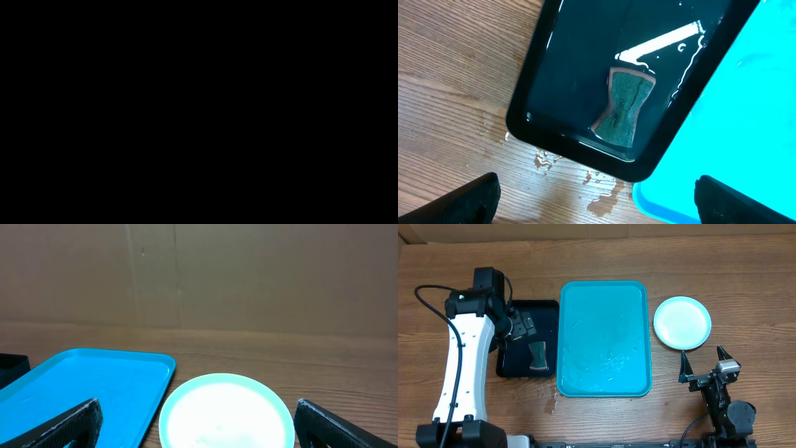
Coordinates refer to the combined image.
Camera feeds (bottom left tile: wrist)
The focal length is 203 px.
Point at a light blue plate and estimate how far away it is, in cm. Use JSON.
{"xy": [227, 410], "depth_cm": 32.5}
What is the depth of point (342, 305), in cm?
54.7
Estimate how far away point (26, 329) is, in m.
0.69
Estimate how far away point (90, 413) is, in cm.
8.5
